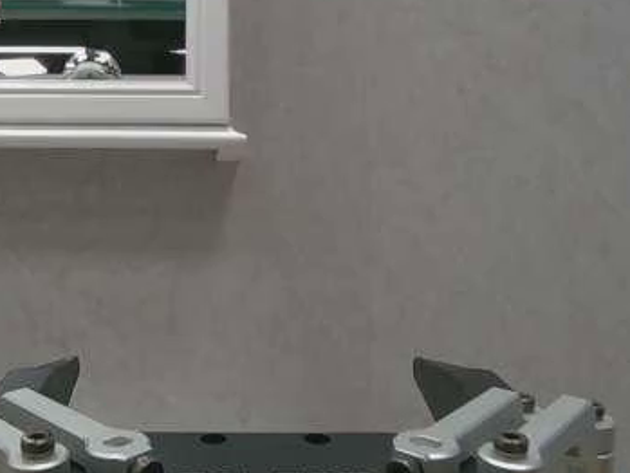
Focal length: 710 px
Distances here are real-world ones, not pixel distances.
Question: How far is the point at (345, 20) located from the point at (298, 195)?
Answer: 0.225m

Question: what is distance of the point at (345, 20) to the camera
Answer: 0.876m

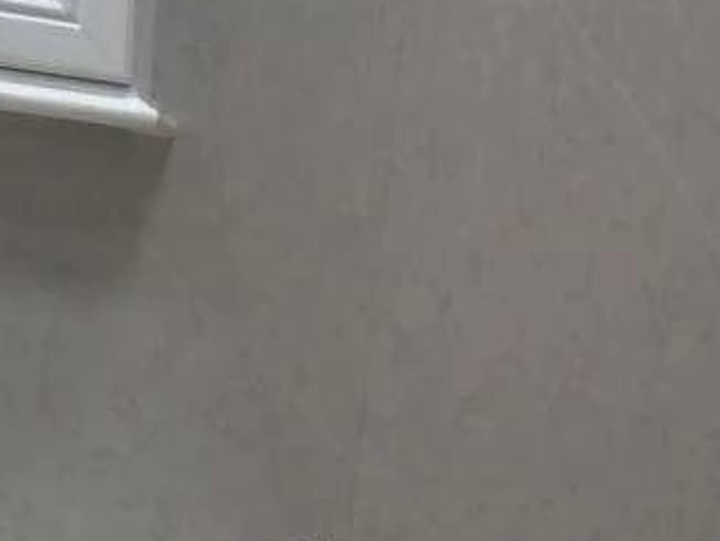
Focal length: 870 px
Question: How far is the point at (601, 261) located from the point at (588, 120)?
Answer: 0.107m

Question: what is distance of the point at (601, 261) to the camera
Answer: 0.654m

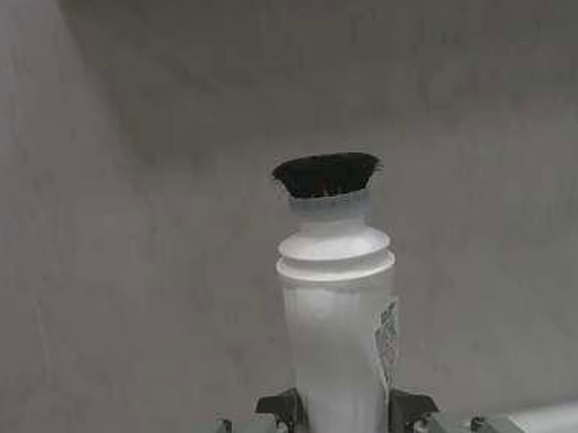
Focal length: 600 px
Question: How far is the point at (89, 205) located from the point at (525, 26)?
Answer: 0.334m

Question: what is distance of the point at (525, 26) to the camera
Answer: 0.415m

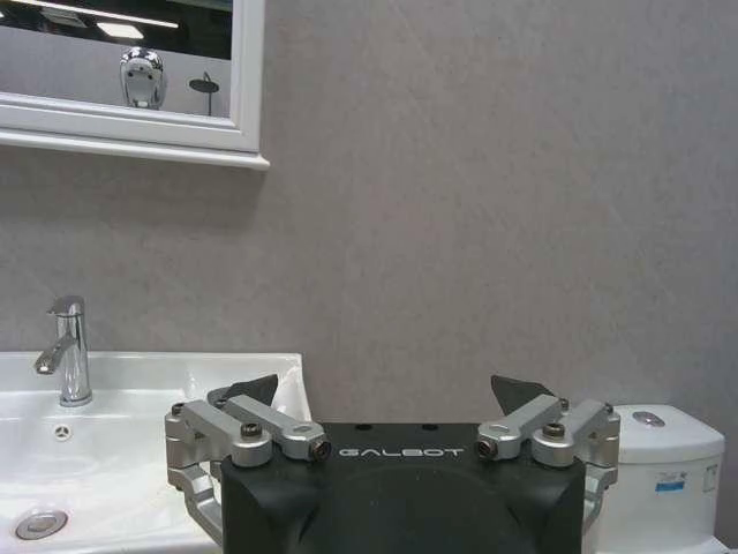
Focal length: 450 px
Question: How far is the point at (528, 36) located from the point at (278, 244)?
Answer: 0.518m

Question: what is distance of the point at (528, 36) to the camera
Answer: 0.714m

